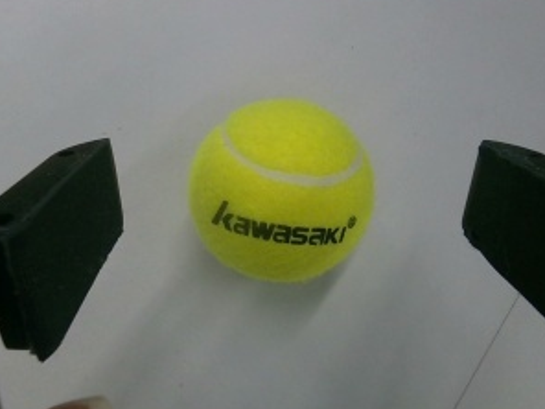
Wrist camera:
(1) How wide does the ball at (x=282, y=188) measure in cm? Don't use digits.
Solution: six centimetres
